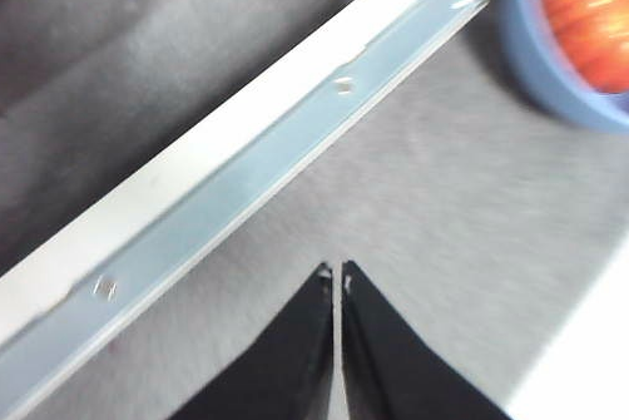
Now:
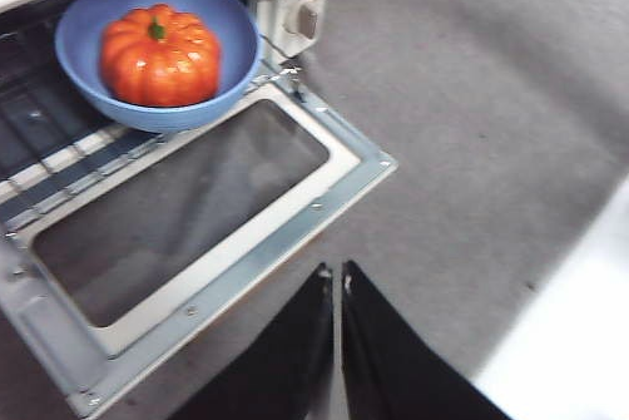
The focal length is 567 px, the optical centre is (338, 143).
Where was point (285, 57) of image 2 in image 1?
out of view
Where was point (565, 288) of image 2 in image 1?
out of view
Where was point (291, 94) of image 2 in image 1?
out of view
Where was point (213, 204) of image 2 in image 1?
[150, 53]
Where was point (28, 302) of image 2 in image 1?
out of view
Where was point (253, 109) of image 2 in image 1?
out of view
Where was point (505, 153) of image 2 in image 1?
out of view
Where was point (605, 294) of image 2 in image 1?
out of view
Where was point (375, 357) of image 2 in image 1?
on the gripper
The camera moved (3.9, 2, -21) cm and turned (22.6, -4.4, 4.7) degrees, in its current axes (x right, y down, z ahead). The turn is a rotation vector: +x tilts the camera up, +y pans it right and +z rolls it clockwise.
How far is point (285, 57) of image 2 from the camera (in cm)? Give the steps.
Match in image 1: out of view, so can't triangulate
Depth ≈ 55.5 cm
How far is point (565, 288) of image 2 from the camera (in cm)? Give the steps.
Match in image 1: out of view, so can't triangulate
Depth ≈ 48.8 cm
